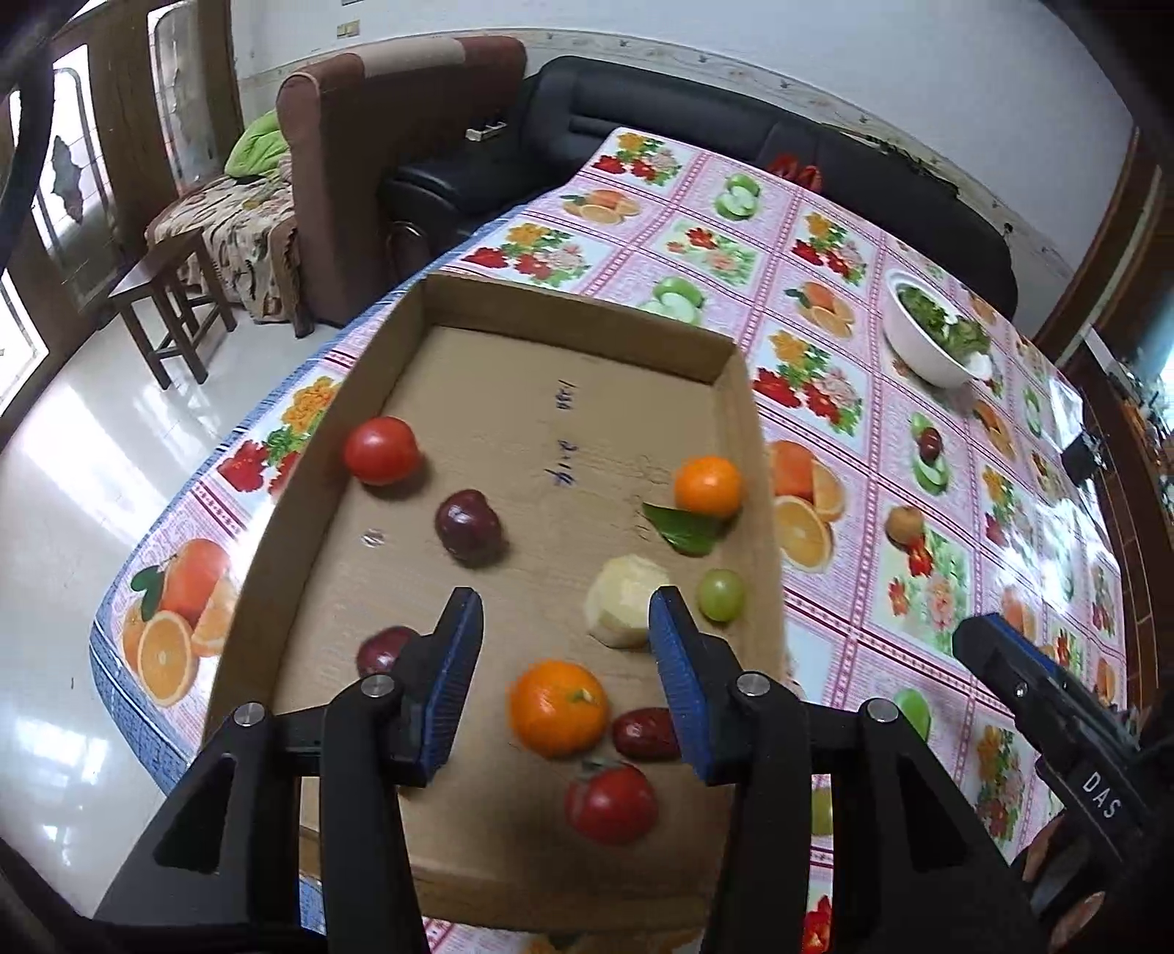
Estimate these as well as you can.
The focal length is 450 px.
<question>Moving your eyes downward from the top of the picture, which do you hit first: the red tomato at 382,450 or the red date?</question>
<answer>The red tomato</answer>
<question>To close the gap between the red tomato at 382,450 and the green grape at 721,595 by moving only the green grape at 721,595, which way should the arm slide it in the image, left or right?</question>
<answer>Left</answer>
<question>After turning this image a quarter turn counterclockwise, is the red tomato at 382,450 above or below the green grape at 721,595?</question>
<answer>Below</answer>
